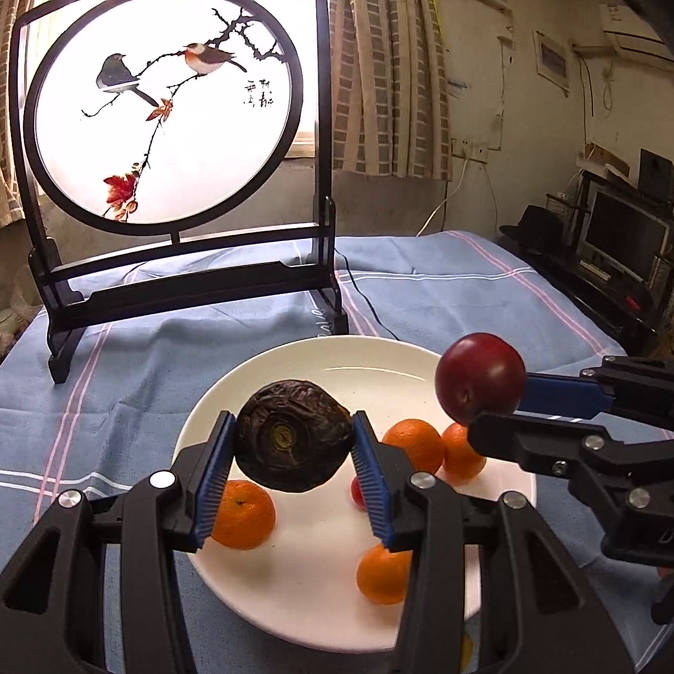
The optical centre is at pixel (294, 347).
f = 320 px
**What is the camera-relative position of the black-framed round bird screen, in cm, with the axes x right, y up, z forward?**
(-11.8, 21.9, 24.5)

